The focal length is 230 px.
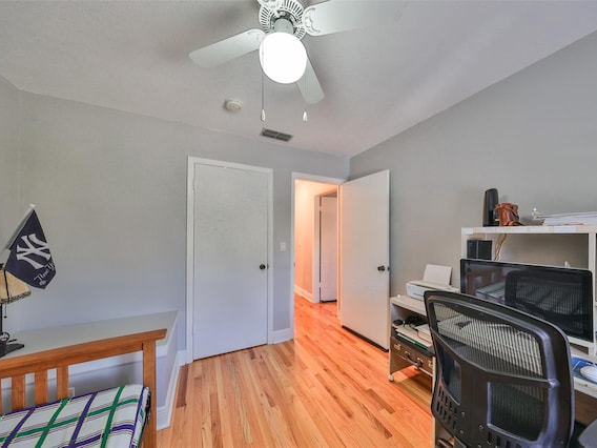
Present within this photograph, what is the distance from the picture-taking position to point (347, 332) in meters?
2.88

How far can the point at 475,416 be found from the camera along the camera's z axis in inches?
31.7

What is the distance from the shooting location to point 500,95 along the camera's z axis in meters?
1.61

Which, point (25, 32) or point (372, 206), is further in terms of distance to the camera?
point (372, 206)

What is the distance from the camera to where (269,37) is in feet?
3.01

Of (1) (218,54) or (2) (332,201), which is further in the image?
(2) (332,201)

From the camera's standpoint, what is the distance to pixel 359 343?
8.54 feet

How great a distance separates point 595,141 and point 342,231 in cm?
222

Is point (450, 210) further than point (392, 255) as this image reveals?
No

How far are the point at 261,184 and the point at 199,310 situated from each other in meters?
1.45

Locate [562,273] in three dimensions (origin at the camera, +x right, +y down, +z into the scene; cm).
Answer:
(129, 24, 107)

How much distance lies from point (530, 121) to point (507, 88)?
0.30m

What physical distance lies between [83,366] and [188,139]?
192 centimetres

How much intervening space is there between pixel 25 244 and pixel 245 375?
1.77m

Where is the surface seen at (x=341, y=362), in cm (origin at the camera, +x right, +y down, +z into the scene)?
(42, 132, 222)

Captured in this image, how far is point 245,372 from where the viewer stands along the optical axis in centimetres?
212

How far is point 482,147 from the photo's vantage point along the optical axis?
68.0 inches

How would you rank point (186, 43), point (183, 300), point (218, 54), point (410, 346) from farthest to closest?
1. point (183, 300)
2. point (410, 346)
3. point (186, 43)
4. point (218, 54)

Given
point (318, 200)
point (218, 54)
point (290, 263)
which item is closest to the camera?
point (218, 54)

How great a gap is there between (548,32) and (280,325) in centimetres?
312

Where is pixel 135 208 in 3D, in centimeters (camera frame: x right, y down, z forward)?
(-145, -14, 218)

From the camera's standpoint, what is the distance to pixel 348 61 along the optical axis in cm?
145

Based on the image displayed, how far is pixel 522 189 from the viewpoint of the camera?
1.49 metres
